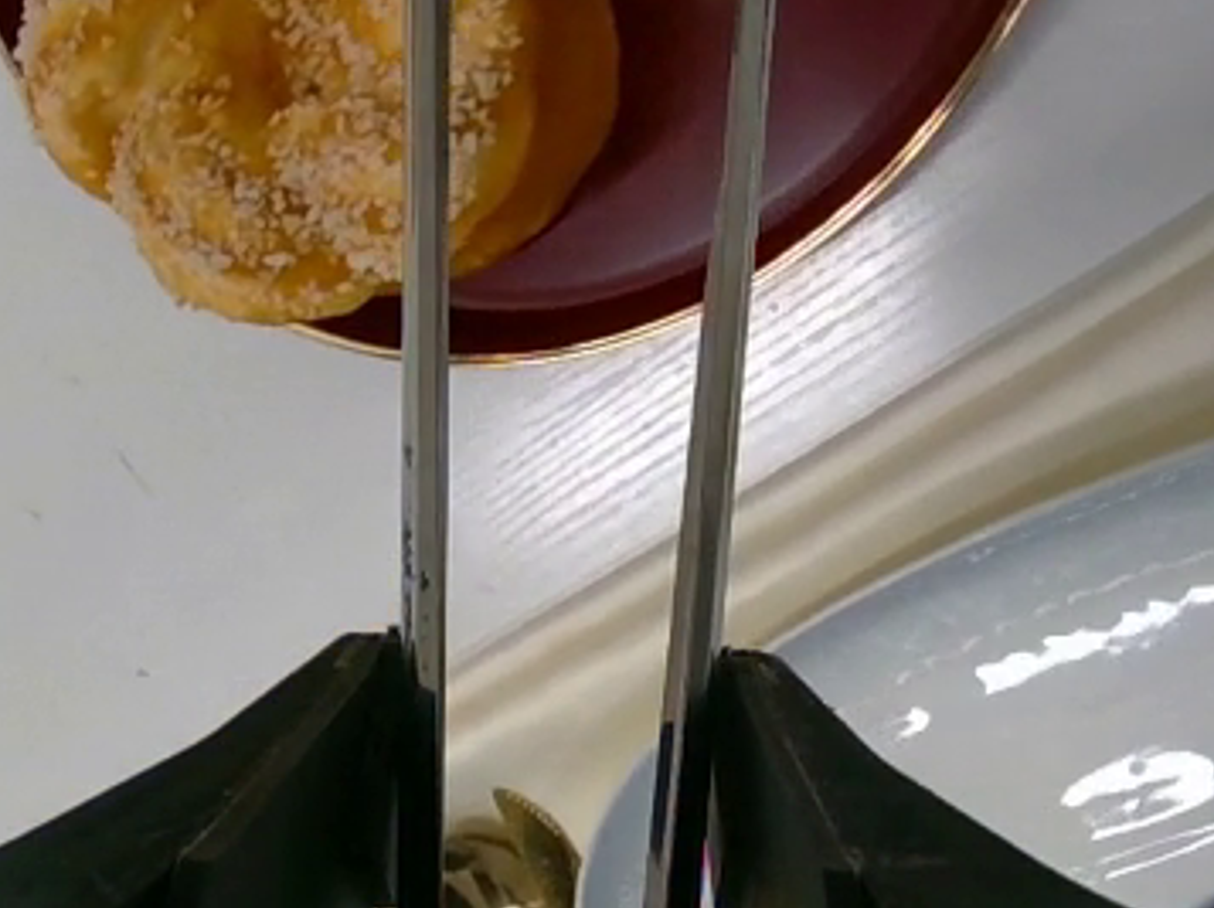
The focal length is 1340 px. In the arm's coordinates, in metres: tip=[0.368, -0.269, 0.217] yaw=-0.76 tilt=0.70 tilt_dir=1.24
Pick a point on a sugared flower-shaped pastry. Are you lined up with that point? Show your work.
Sugared flower-shaped pastry: pixel (249, 76)
Going straight down, the gripper lands at: (853, 406)
Error right in the image ≈ -0.128 m
Error up in the image ≈ 0.077 m
Image right, in the arm's axes = (cos(yaw), sin(yaw)) = (cos(-0.76), sin(-0.76)) = (0.725, -0.689)
Image up, in the arm's axes = (-sin(yaw), cos(yaw)) = (0.689, 0.725)
Move = error right · image right + error up · image up = -0.128 · (0.725, -0.689) + 0.077 · (0.689, 0.725) = (-0.040, 0.144) m
Target = tip + move = (0.368, -0.269) + (-0.040, 0.144) = (0.328, -0.125) m
Length of the move = √((-0.040)² + 0.144²) = 0.149 m
Lined up (within 0.02 m)? 0.149 ≥ 0.02, so no
